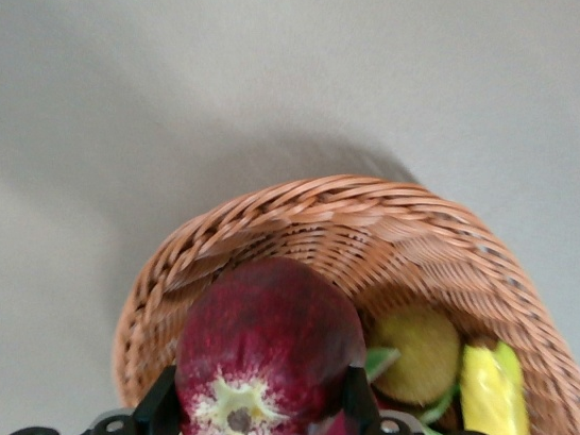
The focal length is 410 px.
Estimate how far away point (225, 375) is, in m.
0.130
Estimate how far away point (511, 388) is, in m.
0.240
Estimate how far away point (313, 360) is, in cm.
13.5
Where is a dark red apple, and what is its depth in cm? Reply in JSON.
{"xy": [270, 339], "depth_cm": 13.2}
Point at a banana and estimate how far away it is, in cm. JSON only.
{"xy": [492, 379], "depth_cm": 23.9}
